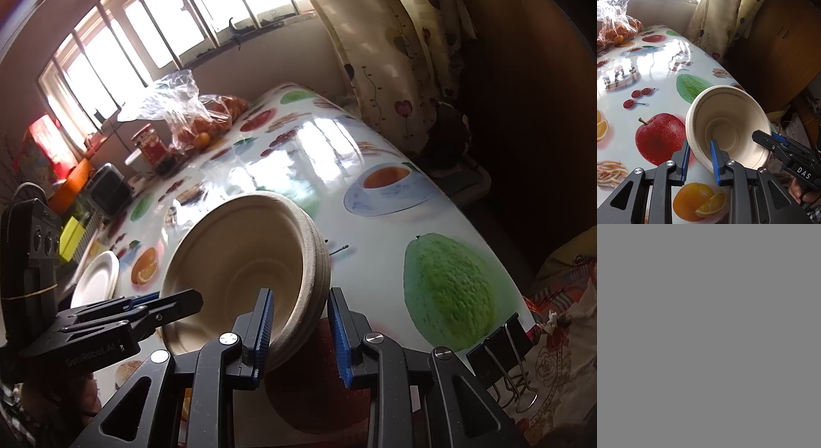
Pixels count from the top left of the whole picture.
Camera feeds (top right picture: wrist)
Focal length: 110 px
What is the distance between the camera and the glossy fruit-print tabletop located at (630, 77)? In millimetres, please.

I'd say 173 millimetres.

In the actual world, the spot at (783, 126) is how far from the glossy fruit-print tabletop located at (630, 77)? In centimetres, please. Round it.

Around 117 centimetres.

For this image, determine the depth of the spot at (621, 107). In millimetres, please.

The depth is 135 millimetres.

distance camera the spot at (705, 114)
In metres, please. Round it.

0.15 metres or so.

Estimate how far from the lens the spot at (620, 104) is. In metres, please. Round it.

I'd say 0.14 metres.

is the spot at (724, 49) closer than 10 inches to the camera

No.

